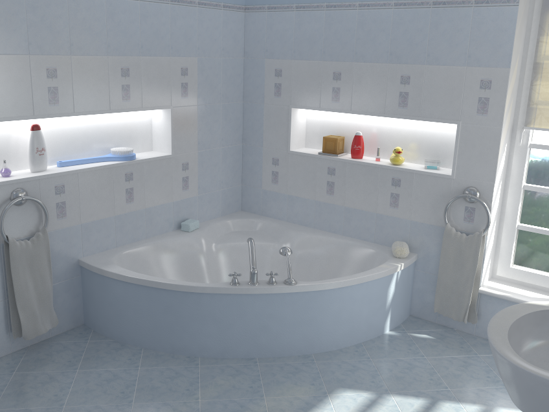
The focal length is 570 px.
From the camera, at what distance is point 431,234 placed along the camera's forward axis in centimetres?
375

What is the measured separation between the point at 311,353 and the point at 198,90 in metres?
1.99

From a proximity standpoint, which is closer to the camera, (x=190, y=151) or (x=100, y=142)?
(x=100, y=142)

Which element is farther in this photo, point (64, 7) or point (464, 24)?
point (464, 24)

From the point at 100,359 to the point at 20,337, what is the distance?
502 millimetres

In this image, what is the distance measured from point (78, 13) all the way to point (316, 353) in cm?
239

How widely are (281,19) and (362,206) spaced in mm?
1460

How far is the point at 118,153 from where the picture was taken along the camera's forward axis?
3703mm

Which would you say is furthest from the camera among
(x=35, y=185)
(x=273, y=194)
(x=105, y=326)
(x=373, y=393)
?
(x=273, y=194)

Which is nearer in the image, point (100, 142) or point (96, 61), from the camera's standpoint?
point (96, 61)

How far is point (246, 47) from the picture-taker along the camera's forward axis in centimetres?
439

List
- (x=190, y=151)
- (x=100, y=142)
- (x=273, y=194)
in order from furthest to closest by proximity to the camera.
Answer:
(x=273, y=194) > (x=190, y=151) > (x=100, y=142)

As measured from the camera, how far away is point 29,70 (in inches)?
121

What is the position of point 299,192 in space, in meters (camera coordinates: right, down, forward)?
(0.19, -0.11, 4.34)

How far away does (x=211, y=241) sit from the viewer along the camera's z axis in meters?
4.17

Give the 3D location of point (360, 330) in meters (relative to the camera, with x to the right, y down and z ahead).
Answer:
(0.53, 0.76, 3.53)

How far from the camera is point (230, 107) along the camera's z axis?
4.40 m

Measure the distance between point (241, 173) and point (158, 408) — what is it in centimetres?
223

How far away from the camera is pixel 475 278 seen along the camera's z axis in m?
3.60

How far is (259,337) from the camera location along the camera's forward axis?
3300mm

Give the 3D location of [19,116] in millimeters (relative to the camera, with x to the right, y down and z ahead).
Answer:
(-1372, -478, 3069)

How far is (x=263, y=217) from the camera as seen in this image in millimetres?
4549

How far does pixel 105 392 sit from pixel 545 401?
2122 millimetres
